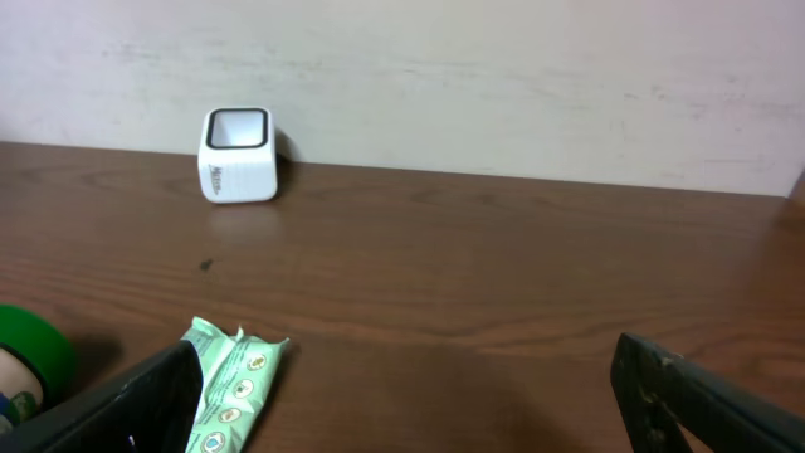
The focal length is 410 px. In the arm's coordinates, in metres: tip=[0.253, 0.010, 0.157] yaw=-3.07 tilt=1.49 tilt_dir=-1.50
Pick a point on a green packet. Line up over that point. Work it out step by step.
Green packet: at (239, 359)
Where the gripper would land: below the image
Offset right in the image ~ -0.101 m
Offset up in the image ~ 0.125 m
Image right, in the arm's axes = (cos(yaw), sin(yaw)) = (cos(-3.07), sin(-3.07)) = (-0.997, -0.072)
Image up, in the arm's axes = (-sin(yaw), cos(yaw)) = (0.072, -0.997)
Move = offset right * image right + offset up * image up = -0.101 * (-0.997, -0.072) + 0.125 * (0.072, -0.997) = (0.110, -0.117) m
Goal = tip + move = (0.253, 0.010) + (0.110, -0.117) = (0.363, -0.107) m
Distance to move = sqrt(0.110**2 + (-0.117)**2) = 0.161 m
Already lined up (within 0.02 m)? 0.161 >= 0.02, so no
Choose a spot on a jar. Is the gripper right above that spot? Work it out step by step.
Jar: at (38, 354)
Where the gripper would land: below the image
Offset right in the image ~ -0.209 m
Offset up in the image ~ 0.104 m
Image right, in the arm's axes = (cos(yaw), sin(yaw)) = (cos(-3.07), sin(-3.07)) = (-0.997, -0.072)
Image up, in the arm's axes = (-sin(yaw), cos(yaw)) = (0.072, -0.997)
Move = offset right * image right + offset up * image up = -0.209 * (-0.997, -0.072) + 0.104 * (0.072, -0.997) = (0.216, -0.089) m
Goal = tip + move = (0.253, 0.010) + (0.216, -0.089) = (0.469, -0.079) m
Distance to move = sqrt(0.216**2 + (-0.089)**2) = 0.234 m
Lined up (within 0.02 m)? 0.234 >= 0.02, so no
